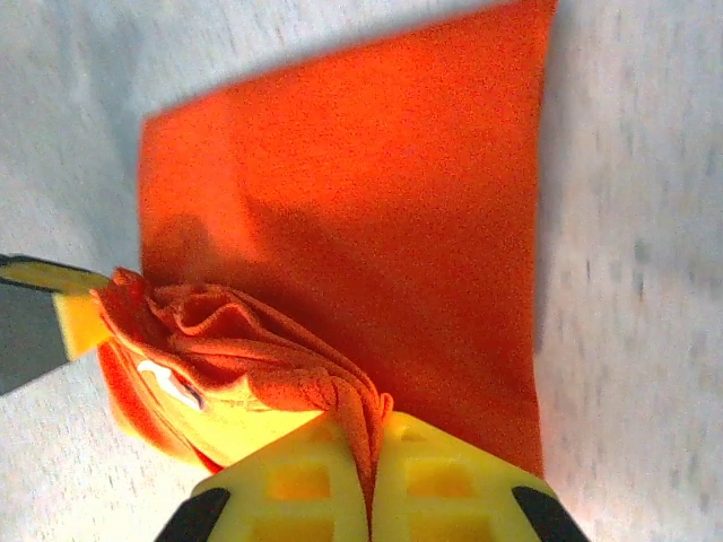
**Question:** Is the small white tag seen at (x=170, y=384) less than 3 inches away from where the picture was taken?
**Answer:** No

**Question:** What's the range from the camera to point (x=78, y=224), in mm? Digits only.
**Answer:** 323

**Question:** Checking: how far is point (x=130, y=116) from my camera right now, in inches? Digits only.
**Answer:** 11.2

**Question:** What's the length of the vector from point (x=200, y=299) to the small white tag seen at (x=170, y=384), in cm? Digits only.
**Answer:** 4.0

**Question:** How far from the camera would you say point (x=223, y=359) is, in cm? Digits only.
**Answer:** 17.2

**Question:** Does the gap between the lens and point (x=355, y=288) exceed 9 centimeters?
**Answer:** Yes

